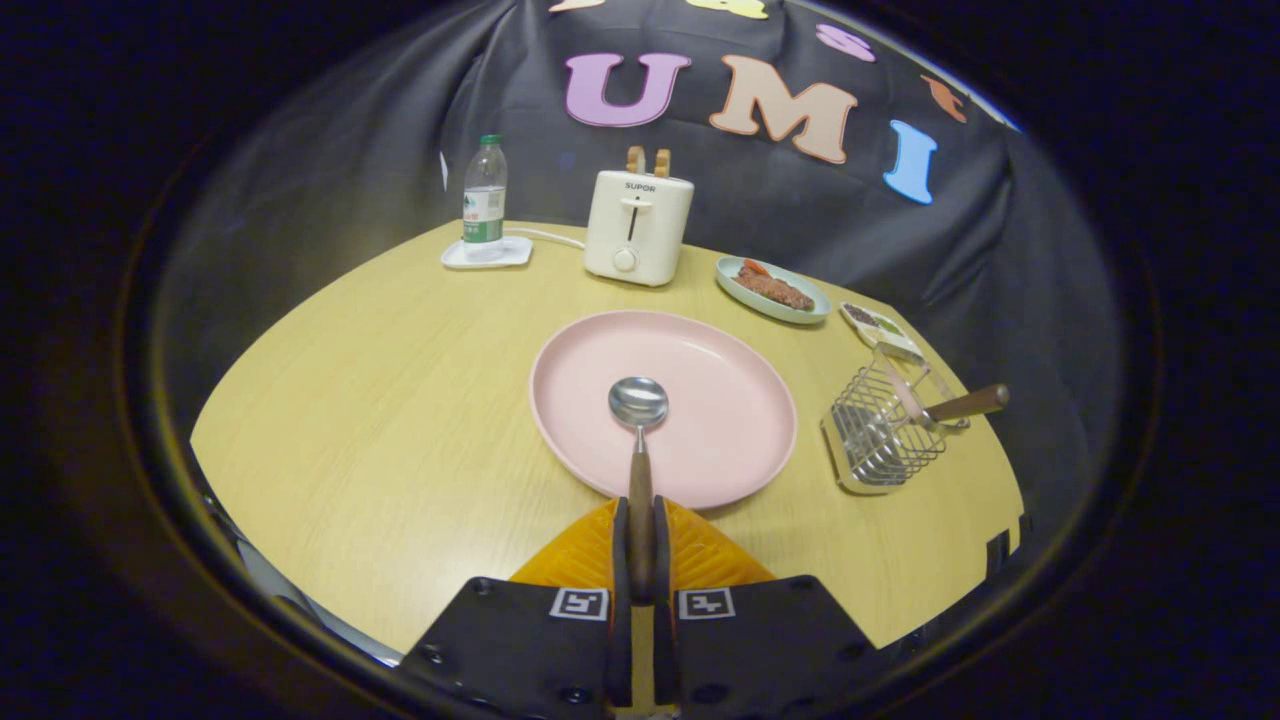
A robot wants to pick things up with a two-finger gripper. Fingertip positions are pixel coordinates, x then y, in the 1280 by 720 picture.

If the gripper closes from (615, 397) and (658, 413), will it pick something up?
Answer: No

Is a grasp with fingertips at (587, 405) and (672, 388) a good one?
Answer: Yes

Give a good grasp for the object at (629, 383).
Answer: [[593, 410], [672, 391]]

